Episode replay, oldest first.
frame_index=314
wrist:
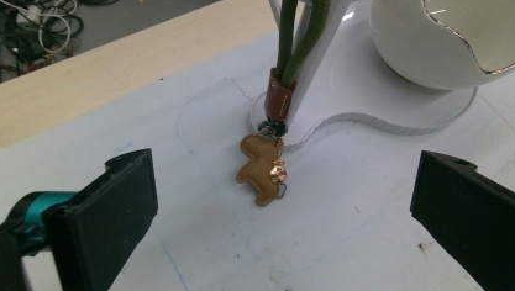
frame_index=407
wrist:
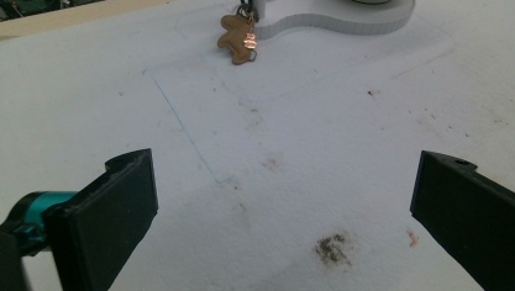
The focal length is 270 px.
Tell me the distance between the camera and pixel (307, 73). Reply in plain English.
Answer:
The picture puts pixel (307, 73) at a depth of 268 mm.
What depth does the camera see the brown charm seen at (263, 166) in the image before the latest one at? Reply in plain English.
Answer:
The range from the camera to the brown charm seen at (263, 166) in the image before the latest one is 211 mm.
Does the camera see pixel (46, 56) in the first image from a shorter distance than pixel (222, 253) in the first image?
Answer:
No.
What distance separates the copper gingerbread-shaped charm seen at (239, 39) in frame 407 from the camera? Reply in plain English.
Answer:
The distance between the camera and the copper gingerbread-shaped charm seen at (239, 39) in frame 407 comes out to 272 mm.
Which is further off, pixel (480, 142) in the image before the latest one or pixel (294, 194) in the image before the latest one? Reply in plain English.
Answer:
Checking pixel (480, 142) in the image before the latest one against pixel (294, 194) in the image before the latest one, the farther from the camera turns out to be pixel (480, 142) in the image before the latest one.
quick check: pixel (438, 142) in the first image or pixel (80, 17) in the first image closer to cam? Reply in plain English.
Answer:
Depth-wise, of pixel (438, 142) in the first image and pixel (80, 17) in the first image, the nearer is pixel (438, 142) in the first image.
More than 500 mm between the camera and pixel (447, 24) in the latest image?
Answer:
No.
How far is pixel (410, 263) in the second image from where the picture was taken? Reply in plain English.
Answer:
Pixel (410, 263) in the second image sits 166 mm from the camera.
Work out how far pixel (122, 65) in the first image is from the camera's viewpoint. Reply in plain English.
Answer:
Along the camera's viewing axis, pixel (122, 65) in the first image is 274 mm out.
